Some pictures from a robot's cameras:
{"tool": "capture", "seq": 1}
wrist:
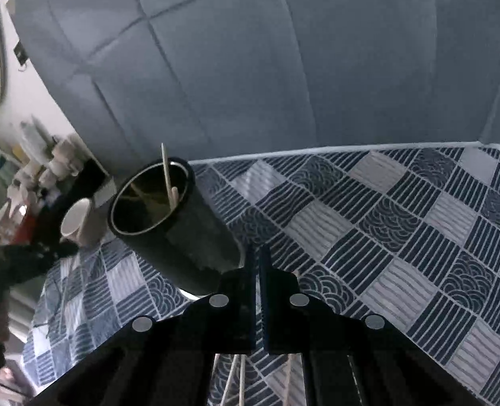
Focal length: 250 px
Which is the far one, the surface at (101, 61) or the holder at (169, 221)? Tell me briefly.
The surface at (101, 61) is deeper.
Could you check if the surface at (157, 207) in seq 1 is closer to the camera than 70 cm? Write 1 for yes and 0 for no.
1
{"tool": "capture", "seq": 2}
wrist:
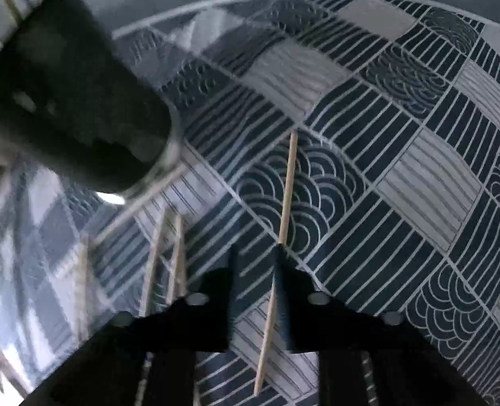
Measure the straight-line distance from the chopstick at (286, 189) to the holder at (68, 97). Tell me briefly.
15.1 cm or so.
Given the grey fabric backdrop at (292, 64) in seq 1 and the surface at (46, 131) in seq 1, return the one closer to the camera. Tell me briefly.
It looks like the grey fabric backdrop at (292, 64) in seq 1 is nearer.
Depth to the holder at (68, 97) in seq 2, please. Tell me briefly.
It's roughly 9.7 cm from the lens.
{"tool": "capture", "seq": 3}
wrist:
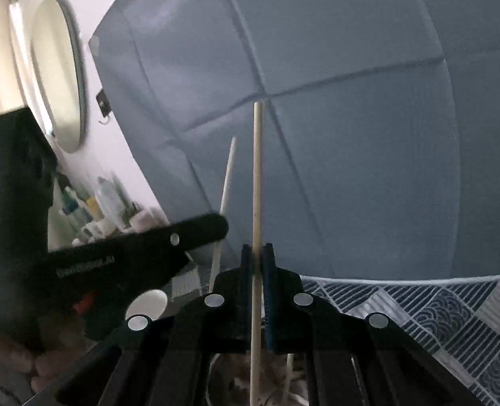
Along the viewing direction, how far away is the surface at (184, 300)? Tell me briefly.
50.1 cm, roughly.
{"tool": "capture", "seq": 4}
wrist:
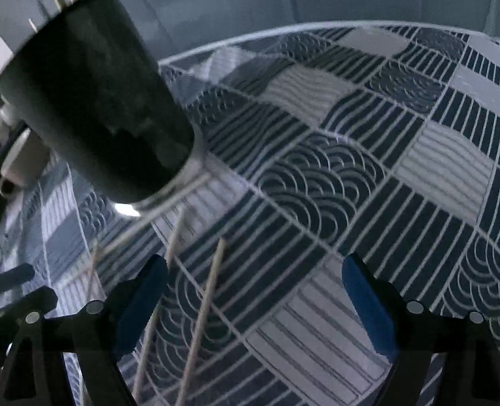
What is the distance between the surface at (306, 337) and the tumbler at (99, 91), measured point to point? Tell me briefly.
Approximately 18.7 cm.
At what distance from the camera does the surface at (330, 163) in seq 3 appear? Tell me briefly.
About 28.3 cm from the camera.
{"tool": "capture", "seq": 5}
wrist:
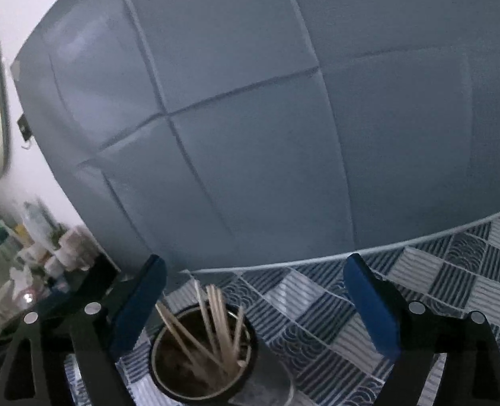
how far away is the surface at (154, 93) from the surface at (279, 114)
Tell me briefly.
Looks like 17.5 cm.
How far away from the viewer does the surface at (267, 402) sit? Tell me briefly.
The surface at (267, 402) sits about 19.7 cm away.
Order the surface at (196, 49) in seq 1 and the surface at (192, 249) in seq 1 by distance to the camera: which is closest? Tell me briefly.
The surface at (192, 249) in seq 1 is nearer.
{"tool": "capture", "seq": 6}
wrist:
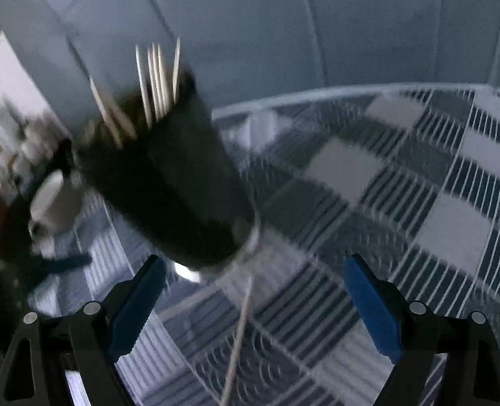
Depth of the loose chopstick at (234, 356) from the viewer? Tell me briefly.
Its depth is about 18.1 cm.
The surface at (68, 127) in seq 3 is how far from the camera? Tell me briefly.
I'd estimate 63.0 cm.
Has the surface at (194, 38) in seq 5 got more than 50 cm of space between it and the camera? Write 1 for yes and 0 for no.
0
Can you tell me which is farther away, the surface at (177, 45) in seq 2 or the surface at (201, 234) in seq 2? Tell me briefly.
The surface at (177, 45) in seq 2 is farther.
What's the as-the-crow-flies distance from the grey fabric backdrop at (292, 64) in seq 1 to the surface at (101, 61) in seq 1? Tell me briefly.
approx 35.9 cm
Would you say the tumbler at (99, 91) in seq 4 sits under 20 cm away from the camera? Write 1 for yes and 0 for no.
1
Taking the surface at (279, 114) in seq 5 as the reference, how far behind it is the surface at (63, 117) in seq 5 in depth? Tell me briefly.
About 6.0 cm.
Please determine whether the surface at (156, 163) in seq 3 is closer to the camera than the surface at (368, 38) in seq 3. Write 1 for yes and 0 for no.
0
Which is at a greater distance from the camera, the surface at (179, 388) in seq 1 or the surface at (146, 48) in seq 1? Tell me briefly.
The surface at (146, 48) in seq 1 is deeper.
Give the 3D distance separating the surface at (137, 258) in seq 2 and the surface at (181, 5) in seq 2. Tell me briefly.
Estimated: 34.2 cm.
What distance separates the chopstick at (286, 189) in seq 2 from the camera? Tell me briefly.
Its depth is about 17.1 cm.
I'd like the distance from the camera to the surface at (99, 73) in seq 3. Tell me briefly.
About 42.9 cm from the camera.
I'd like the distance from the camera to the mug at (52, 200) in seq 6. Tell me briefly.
31.4 cm.
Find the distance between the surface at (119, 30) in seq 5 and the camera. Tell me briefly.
Around 24.9 cm.
